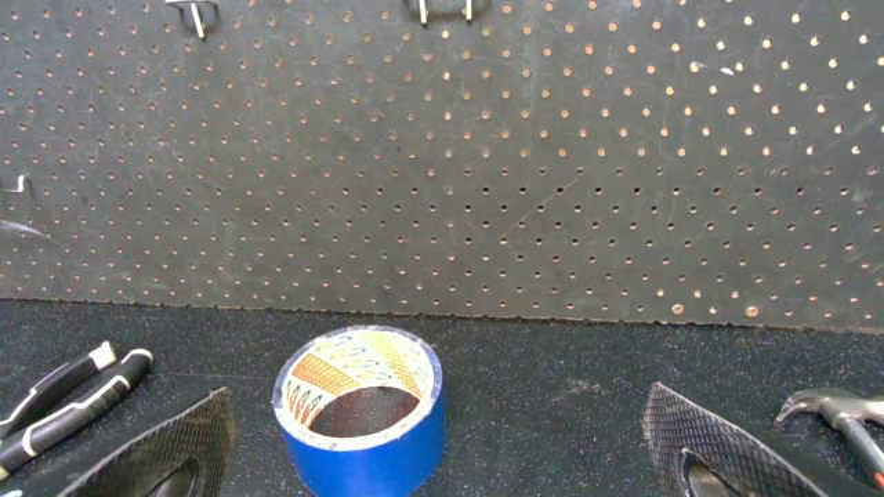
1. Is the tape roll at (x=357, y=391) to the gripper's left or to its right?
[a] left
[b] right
a
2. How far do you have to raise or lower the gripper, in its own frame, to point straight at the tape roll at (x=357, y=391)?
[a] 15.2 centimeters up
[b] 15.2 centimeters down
b
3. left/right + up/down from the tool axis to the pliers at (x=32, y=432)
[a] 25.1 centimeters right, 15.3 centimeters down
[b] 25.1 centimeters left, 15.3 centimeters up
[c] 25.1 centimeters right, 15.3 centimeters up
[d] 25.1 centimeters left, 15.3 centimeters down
d
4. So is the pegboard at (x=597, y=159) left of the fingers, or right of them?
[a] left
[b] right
b
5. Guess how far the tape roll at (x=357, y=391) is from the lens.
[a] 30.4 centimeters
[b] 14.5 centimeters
a
